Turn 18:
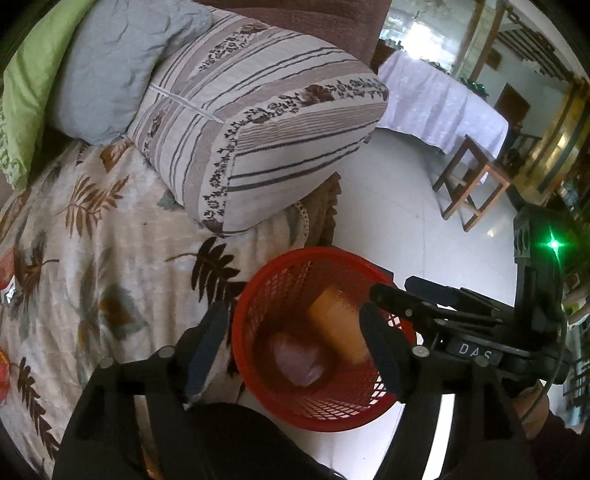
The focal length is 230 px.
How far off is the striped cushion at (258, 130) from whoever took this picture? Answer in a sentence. The striped cushion at (258, 130) has a depth from the camera of 0.192 metres.
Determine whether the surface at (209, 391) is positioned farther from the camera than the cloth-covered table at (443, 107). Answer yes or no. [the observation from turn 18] no
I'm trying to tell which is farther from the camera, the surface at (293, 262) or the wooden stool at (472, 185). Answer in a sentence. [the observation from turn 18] Seen from the camera, of the surface at (293, 262) and the wooden stool at (472, 185) the further one is the wooden stool at (472, 185).
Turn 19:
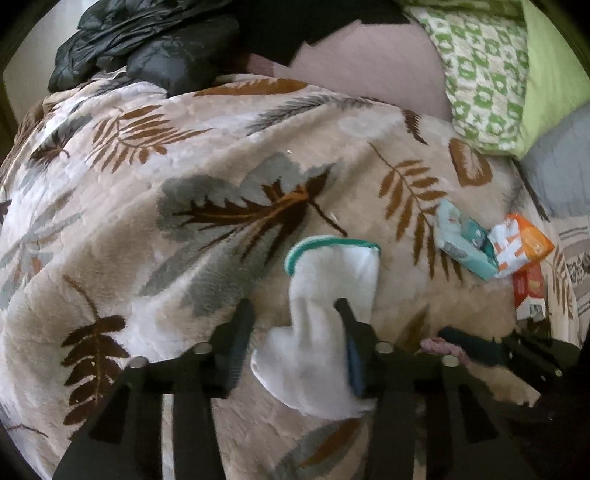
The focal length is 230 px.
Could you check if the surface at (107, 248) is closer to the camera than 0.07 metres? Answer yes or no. no
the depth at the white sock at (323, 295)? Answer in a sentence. From where the picture was taken, the white sock at (323, 295) is about 0.114 metres away.
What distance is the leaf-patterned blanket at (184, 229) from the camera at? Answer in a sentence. Measured from the camera, the leaf-patterned blanket at (184, 229) is 0.138 metres away.
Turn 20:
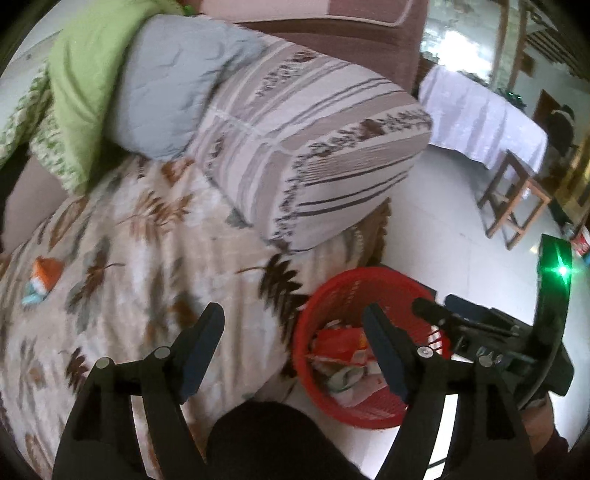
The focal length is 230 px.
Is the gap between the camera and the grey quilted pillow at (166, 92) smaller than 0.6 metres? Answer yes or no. yes
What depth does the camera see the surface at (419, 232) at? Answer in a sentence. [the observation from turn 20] The surface at (419, 232) lies at roughly 0.986 metres from the camera.
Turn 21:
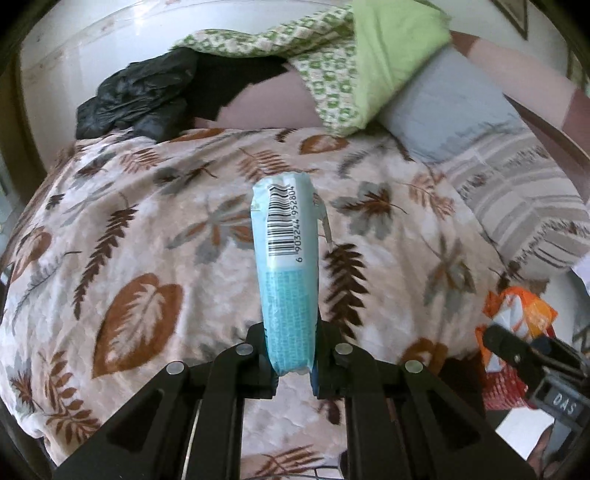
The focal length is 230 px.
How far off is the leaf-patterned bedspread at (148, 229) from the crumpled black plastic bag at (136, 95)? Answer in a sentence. A string stretched from the crumpled black plastic bag at (136, 95) to the leaf-patterned bedspread at (148, 229) would measure 0.474 metres.
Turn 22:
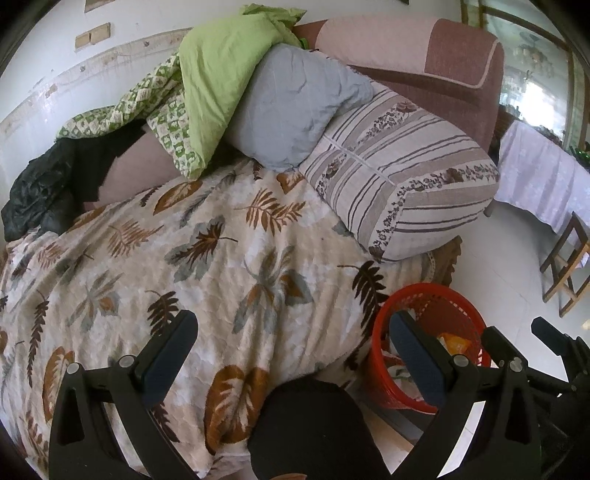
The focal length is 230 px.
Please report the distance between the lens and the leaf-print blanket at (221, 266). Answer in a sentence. The photo places the leaf-print blanket at (221, 266) at a depth of 0.362 metres.
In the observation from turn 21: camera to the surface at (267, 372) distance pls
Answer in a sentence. The z-distance from the camera to the surface at (267, 372) is 0.070 metres.
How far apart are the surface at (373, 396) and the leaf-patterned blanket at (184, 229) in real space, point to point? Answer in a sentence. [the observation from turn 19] The direct distance between the surface at (373, 396) and the leaf-patterned blanket at (184, 229) works out to 0.140 metres.
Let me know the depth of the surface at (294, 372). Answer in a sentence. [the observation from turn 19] The surface at (294, 372) has a depth from the camera of 0.093 metres.
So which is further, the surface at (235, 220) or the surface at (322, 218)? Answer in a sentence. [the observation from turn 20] Comparing the surface at (322, 218) and the surface at (235, 220), the more distant object is the surface at (235, 220).
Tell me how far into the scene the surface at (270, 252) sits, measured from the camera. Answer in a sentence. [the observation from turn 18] The distance from the camera to the surface at (270, 252) is 0.280 metres.
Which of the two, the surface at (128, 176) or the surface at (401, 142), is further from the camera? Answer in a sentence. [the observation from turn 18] Of the pair the surface at (128, 176) and the surface at (401, 142), the one farther out is the surface at (401, 142).
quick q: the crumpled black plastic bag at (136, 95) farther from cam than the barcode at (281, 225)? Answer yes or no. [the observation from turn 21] yes
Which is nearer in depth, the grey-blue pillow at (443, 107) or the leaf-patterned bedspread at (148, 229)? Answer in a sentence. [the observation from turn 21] In the comparison between the grey-blue pillow at (443, 107) and the leaf-patterned bedspread at (148, 229), the closer to the camera is the leaf-patterned bedspread.
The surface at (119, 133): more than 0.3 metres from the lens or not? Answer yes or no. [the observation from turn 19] no
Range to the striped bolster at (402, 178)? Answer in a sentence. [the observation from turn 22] In camera coordinates, the striped bolster at (402, 178) has a depth of 0.325 metres.
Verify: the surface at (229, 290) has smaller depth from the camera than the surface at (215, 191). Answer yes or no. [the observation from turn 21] yes
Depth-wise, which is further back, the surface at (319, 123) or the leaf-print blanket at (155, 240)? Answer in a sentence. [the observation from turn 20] Out of the surface at (319, 123) and the leaf-print blanket at (155, 240), the one further from the camera is the leaf-print blanket at (155, 240).
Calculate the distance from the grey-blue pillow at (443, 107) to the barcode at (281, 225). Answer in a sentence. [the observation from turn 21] The vector from the grey-blue pillow at (443, 107) to the barcode at (281, 225) has a length of 0.648 metres.
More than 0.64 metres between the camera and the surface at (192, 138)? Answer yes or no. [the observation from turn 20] no
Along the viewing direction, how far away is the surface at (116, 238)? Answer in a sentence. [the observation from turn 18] Measured from the camera, the surface at (116, 238) is 0.223 metres away.
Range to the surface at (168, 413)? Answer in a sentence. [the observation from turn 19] The distance from the camera to the surface at (168, 413) is 0.083 metres.
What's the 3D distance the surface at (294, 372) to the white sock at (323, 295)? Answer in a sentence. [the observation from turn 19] The straight-line distance between the surface at (294, 372) and the white sock at (323, 295) is 0.042 metres.
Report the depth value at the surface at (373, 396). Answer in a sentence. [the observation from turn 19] From where the picture was taken, the surface at (373, 396) is about 0.060 metres away.
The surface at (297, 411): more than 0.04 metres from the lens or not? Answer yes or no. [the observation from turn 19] yes
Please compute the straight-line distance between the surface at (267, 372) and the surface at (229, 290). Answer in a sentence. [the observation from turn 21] The segment joining the surface at (267, 372) and the surface at (229, 290) has a length of 0.191 metres.
